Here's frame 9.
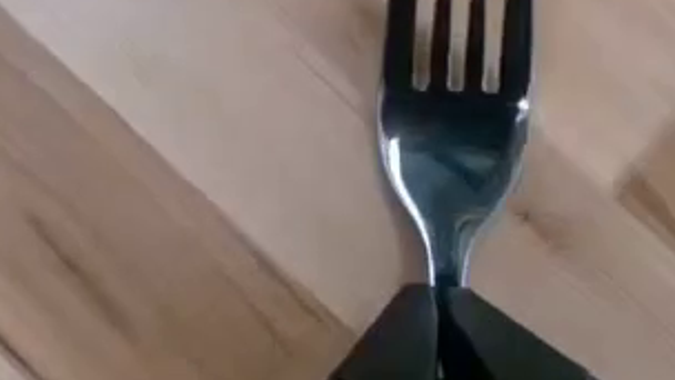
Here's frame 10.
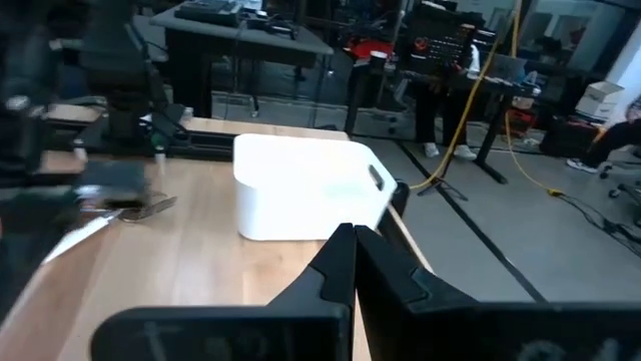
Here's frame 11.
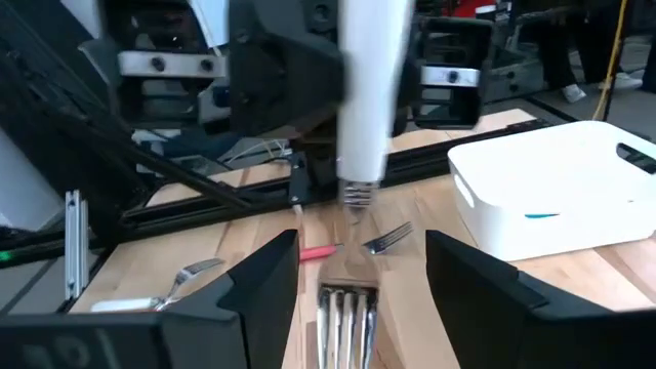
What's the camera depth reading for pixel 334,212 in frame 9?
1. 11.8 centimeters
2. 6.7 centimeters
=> 1. 11.8 centimeters
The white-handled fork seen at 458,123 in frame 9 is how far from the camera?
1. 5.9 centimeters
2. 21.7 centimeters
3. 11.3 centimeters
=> 3. 11.3 centimeters
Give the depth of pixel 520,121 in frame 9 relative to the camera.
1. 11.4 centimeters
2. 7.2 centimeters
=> 1. 11.4 centimeters
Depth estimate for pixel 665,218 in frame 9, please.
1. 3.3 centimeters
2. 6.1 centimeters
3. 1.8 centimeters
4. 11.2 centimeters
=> 4. 11.2 centimeters
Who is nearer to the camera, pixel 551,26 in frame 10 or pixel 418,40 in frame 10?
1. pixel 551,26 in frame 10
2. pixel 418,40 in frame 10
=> 2. pixel 418,40 in frame 10
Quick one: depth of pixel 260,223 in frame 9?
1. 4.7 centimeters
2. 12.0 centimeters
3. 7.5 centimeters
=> 2. 12.0 centimeters
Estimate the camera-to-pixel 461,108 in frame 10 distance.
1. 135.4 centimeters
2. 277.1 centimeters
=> 2. 277.1 centimeters
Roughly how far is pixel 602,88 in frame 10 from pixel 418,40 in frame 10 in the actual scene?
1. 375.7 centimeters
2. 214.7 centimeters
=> 1. 375.7 centimeters
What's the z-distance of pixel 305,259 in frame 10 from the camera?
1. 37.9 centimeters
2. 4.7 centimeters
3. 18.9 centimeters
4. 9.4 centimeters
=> 1. 37.9 centimeters
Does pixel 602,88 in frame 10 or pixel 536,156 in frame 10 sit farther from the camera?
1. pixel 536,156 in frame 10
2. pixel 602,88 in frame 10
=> 2. pixel 602,88 in frame 10
